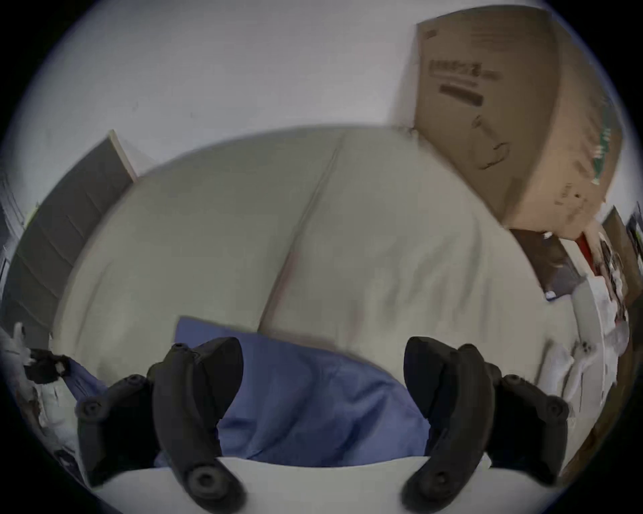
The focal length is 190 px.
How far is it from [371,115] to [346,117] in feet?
0.321

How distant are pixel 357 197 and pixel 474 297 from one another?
0.728 feet

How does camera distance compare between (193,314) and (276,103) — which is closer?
(193,314)

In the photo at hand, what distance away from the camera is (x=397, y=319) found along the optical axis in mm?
173

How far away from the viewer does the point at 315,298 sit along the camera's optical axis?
19.4cm

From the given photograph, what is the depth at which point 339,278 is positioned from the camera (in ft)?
0.675

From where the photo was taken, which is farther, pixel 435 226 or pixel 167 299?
pixel 435 226

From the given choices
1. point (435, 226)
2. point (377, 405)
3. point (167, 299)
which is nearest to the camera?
point (377, 405)

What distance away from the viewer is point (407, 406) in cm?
12.3

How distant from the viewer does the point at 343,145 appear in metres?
0.424

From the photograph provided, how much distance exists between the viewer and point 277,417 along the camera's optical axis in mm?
126

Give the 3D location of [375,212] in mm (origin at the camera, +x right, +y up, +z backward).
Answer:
(79, 66, -266)

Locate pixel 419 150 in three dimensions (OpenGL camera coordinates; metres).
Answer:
(0.257, 0.282, -0.406)

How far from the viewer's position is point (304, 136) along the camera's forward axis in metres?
0.487

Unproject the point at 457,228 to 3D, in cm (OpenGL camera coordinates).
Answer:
(20.7, 4.3, -23.9)

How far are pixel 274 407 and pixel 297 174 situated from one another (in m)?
0.364

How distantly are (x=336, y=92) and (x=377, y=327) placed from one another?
76.1 centimetres

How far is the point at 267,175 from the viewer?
355mm

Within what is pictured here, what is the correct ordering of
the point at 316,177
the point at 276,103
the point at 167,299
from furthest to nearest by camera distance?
the point at 276,103 → the point at 316,177 → the point at 167,299

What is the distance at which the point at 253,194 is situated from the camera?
12.48 inches

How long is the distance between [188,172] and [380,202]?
0.549m

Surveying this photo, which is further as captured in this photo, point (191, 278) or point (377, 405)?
point (191, 278)

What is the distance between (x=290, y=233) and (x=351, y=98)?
2.127 feet
